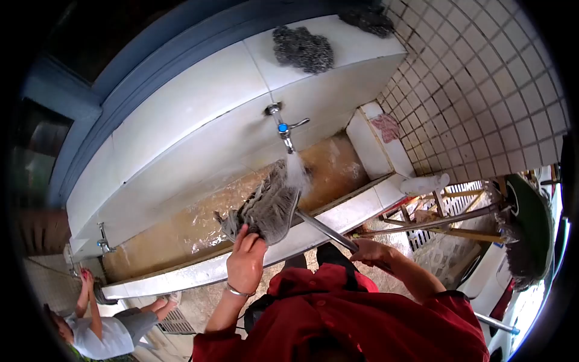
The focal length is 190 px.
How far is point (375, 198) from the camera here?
568mm

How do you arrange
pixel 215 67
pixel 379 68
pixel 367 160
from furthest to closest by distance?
pixel 367 160
pixel 379 68
pixel 215 67

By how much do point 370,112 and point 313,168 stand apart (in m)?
0.355

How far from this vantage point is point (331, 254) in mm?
816

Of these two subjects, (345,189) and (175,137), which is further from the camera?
(345,189)

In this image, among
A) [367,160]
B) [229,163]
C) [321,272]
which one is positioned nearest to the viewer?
[321,272]

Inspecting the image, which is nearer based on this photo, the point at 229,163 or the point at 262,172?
the point at 229,163

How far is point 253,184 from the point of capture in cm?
84.6

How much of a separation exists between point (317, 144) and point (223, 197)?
0.500m

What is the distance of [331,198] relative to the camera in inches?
32.66

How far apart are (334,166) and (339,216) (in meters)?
0.318

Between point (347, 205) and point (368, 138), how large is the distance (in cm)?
27.7

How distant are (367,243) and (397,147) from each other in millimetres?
363

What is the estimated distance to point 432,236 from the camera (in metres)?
1.270

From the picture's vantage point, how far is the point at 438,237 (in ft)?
4.213

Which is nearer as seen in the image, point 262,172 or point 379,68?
point 379,68

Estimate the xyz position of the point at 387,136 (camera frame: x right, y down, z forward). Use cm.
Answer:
(33.5, -14.2, 58.5)

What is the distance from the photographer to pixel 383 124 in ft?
1.860

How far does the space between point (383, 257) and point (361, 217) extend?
18.3cm

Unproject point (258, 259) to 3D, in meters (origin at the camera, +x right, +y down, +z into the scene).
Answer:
(-0.063, 0.153, 0.313)

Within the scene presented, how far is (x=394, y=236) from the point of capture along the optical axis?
4.170ft

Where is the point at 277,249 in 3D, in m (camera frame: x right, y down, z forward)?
(-0.047, 0.226, 0.540)

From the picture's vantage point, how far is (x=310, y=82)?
36.7cm
